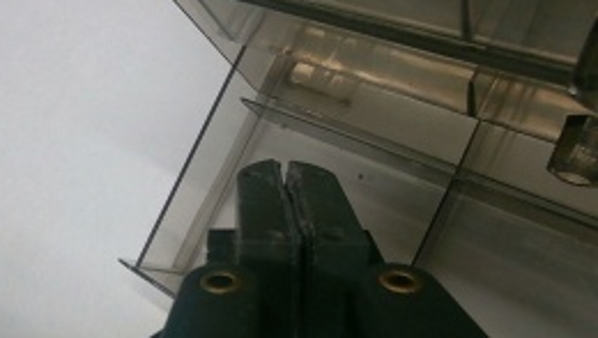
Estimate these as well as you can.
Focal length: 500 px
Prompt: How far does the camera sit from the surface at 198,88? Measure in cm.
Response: The surface at 198,88 sits about 19.9 centimeters away.

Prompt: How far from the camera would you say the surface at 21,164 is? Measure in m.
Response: Roughly 0.219 meters from the viewpoint.

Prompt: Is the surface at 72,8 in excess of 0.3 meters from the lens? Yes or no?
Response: no

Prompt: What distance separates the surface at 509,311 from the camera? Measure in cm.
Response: Roughly 14.0 centimeters from the viewpoint.

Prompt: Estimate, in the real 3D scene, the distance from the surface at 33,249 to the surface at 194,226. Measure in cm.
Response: Around 8.0 centimeters.

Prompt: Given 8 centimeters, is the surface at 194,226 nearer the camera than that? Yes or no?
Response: no

